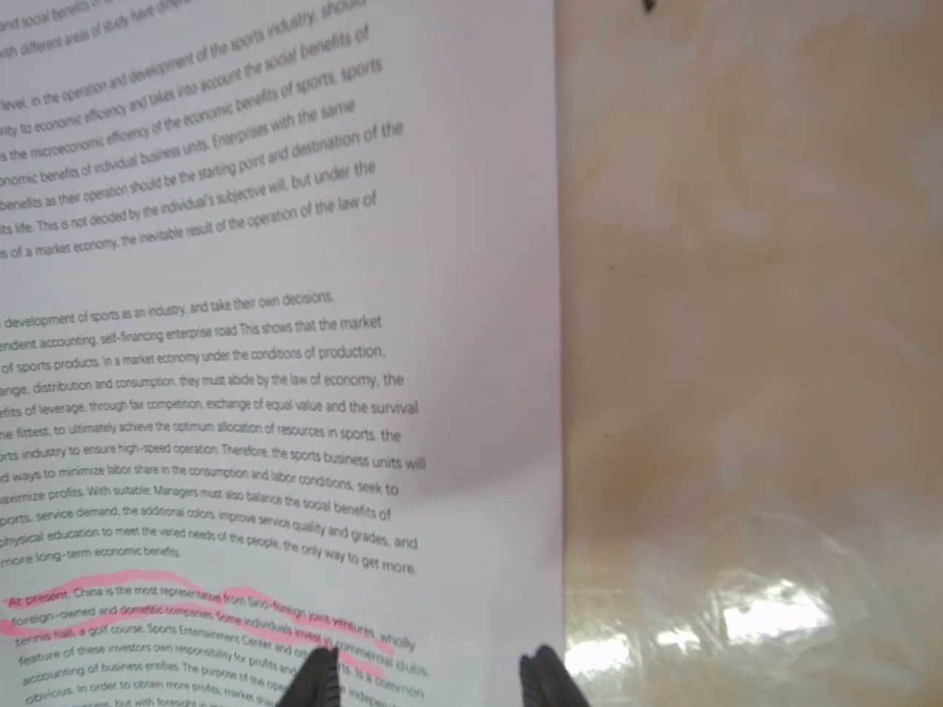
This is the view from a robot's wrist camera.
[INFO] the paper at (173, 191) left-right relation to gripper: left
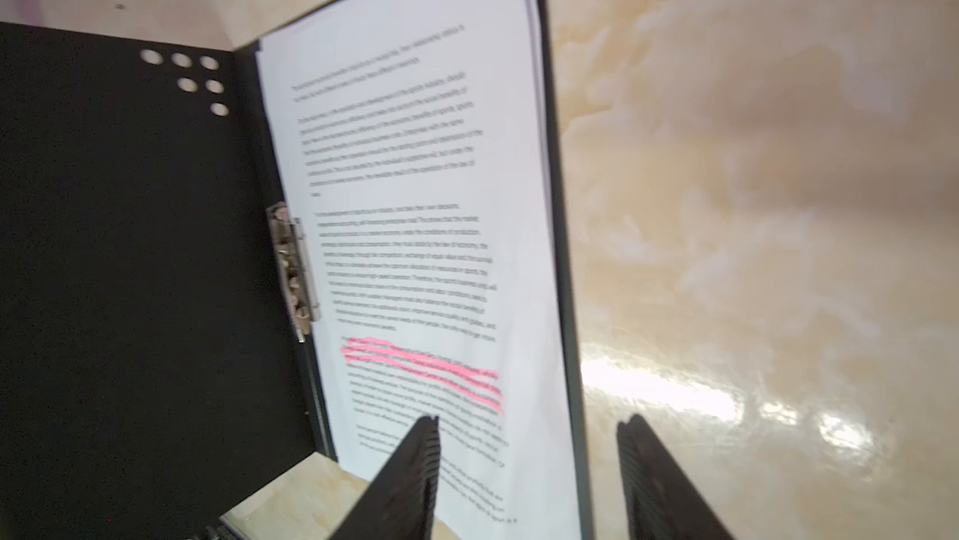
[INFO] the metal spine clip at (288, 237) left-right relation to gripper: left
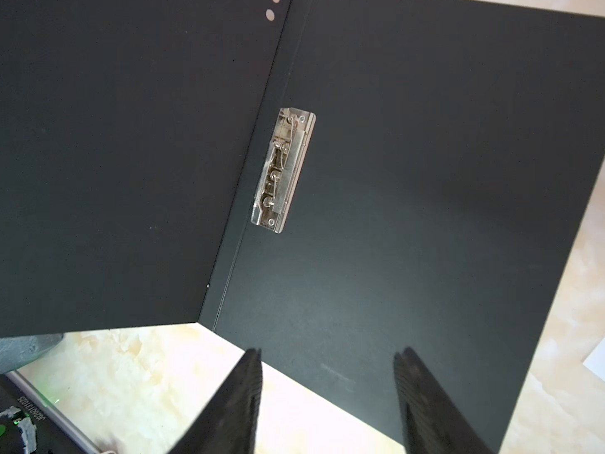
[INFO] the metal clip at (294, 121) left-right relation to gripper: left
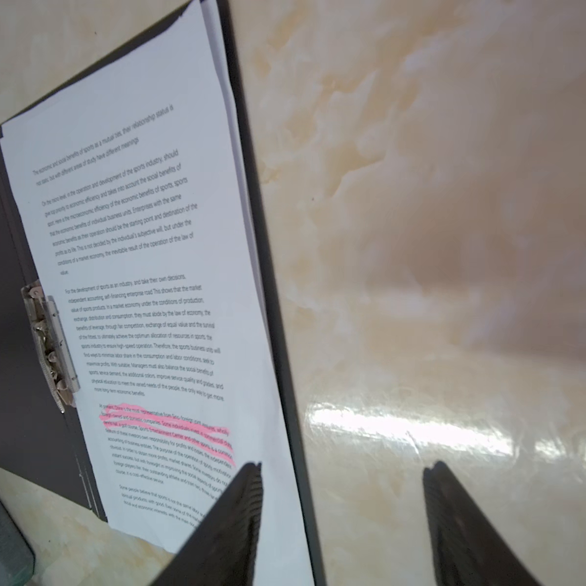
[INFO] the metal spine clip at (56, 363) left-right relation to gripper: left
